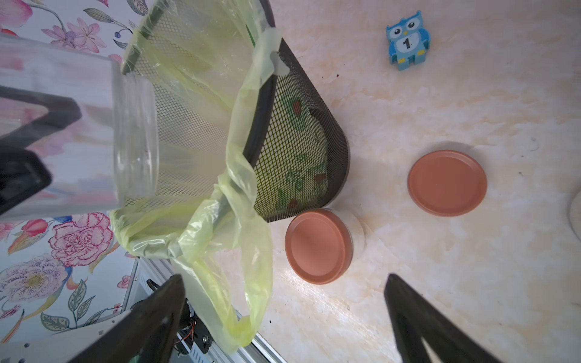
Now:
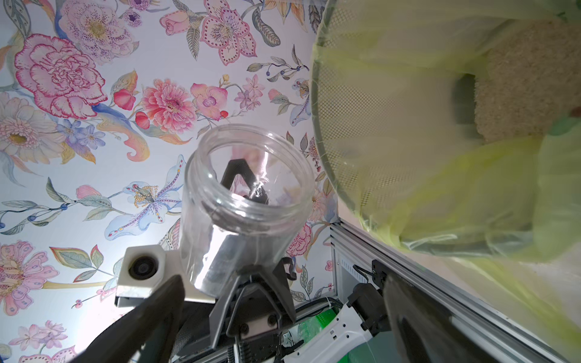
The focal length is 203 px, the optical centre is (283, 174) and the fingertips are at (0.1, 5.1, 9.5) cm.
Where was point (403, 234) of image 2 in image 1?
[135, 236]
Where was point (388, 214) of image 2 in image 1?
[139, 217]
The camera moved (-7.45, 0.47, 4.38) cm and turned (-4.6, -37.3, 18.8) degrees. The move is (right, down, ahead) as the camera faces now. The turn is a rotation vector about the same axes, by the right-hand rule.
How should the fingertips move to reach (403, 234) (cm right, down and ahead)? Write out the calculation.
In image 1: (135, 236)
Lens distortion: small
Without the rotation = (135, 236) rotated by (4.6, 37.3, -18.8) degrees = (306, 226)
Shift in x = 306 − 403 = -97 px
Pixels from centre = 306 − 283 = 23 px
Depth = (focal length × move right − pixels from centre × move ahead) / shift = (203 × (-7.45) − 23 × 4.38) / (-97) = (-1512.35 − 100.74) / (-97) = -1613.09 / (-97) = 16.6 cm
Right of the camera ≈ 9.8 cm
Down from the camera ≈ 4.6 cm
Offset = (right, down, depth) − fingertips = (9.8, 4.6, 16.6) − (0.1, 5.1, 9.5) = (9.7, -0.5, 7.1) cm
If I closed now, would that point be between the fingertips? no
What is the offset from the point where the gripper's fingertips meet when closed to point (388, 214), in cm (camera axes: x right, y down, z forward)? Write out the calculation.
In image 1: (139, 217)
Lens distortion: small
Without the rotation = (139, 217) rotated by (4.6, 37.3, -18.8) degrees = (303, 211)
Shift in x = 303 − 388 = -85 px
Pixels from centre = 303 − 283 = 20 px
Depth = (focal length × move right − pixels from centre × move ahead) / shift = (203 × (-7.45) − 20 × 4.38) / (-85) = (-1512.35 − 87.6) / (-85) = -1599.95 / (-85) = 18.8 cm
Right of the camera ≈ 9.7 cm
Down from the camera ≈ 3.5 cm
Offset = (right, down, depth) − fingertips = (9.7, 3.5, 18.8) − (0.1, 5.1, 9.5) = (9.6, -1.6, 9.3) cm
If I closed now, would that point be between the fingertips? no
